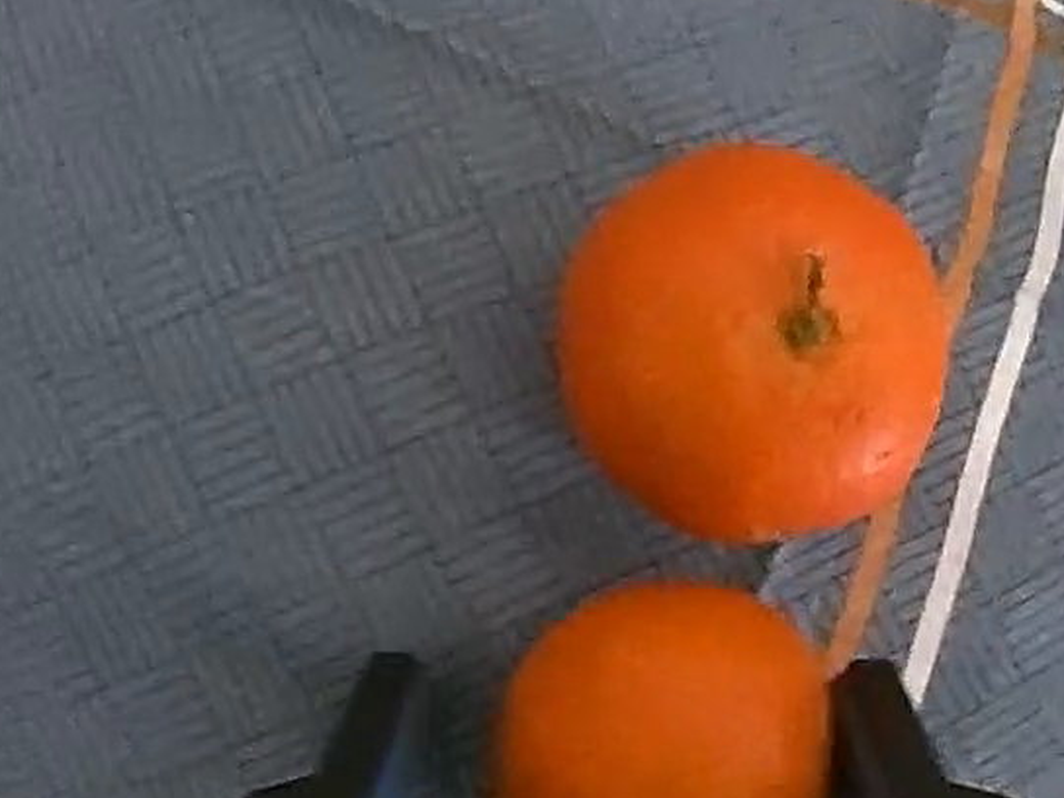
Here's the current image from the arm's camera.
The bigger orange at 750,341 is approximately 0.038 metres in width.
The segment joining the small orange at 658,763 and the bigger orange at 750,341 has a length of 0.038 metres.
